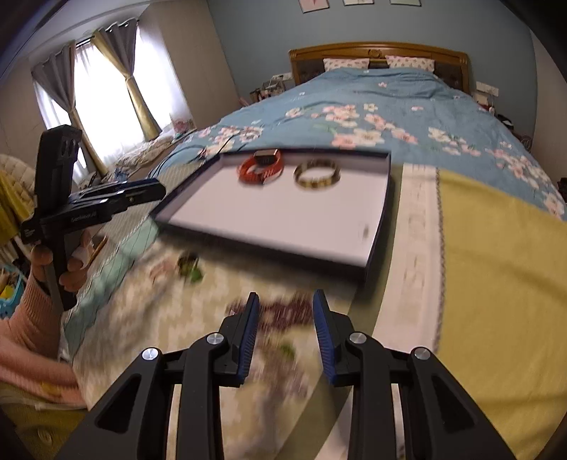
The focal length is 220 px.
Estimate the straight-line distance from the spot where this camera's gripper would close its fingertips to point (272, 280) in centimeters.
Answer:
6.2

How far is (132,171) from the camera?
1.677 meters

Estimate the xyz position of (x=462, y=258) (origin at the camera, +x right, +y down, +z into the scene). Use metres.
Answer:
(0.163, 0.013, 0.150)

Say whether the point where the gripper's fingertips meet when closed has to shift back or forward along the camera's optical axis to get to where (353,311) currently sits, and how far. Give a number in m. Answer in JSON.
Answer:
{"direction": "forward", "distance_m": 0.023}

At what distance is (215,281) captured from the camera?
0.665ft

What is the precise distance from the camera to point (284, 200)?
26.5 centimetres

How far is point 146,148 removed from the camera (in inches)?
69.91

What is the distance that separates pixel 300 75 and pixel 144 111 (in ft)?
5.854

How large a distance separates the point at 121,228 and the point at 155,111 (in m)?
2.503

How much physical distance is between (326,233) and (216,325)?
0.134m

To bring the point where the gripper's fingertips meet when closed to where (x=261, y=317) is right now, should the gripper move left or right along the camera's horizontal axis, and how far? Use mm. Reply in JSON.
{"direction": "left", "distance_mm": 20}

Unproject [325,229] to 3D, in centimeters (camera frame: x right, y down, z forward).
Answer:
(4.1, -1.6, 21.6)

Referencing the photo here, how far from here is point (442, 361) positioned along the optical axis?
0.104 meters

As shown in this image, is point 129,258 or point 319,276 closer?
point 319,276

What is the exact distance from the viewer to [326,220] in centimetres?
22.3

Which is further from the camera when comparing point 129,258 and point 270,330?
point 129,258

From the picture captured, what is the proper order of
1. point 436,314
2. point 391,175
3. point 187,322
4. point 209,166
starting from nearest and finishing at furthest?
1. point 436,314
2. point 187,322
3. point 391,175
4. point 209,166

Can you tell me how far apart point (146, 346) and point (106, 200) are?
14.0 centimetres

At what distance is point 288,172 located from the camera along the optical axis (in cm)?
31.0

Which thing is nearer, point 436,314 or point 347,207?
point 436,314

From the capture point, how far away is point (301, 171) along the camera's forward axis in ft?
0.973

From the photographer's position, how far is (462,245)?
159mm

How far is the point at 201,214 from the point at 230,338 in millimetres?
246

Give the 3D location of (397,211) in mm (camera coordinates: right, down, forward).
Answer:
(122, -37, 211)

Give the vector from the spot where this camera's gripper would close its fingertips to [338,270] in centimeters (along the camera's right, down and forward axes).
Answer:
(3.9, -1.7, 2.9)

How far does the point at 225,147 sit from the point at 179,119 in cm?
203.3

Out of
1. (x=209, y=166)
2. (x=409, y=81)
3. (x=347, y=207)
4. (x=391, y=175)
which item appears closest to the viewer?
(x=347, y=207)
